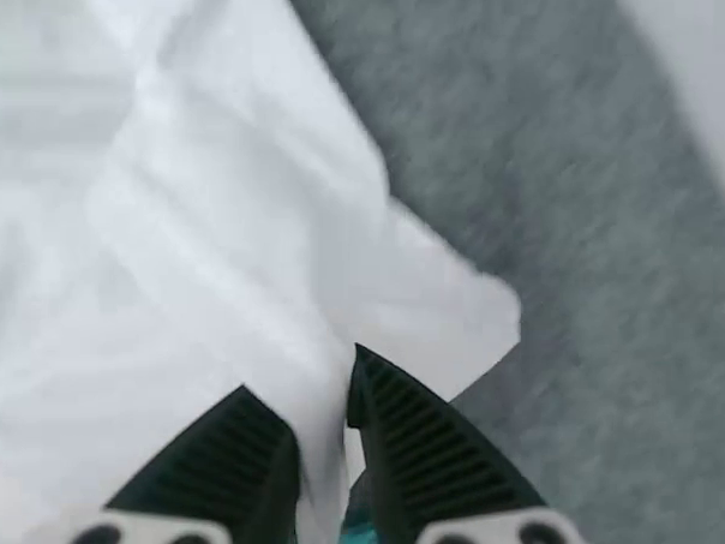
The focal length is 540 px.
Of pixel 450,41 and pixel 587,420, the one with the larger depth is pixel 587,420.
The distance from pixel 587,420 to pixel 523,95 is 7 inches.
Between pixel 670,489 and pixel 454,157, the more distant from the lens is pixel 670,489.
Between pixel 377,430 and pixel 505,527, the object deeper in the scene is pixel 377,430.
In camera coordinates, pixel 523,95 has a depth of 11 inches.
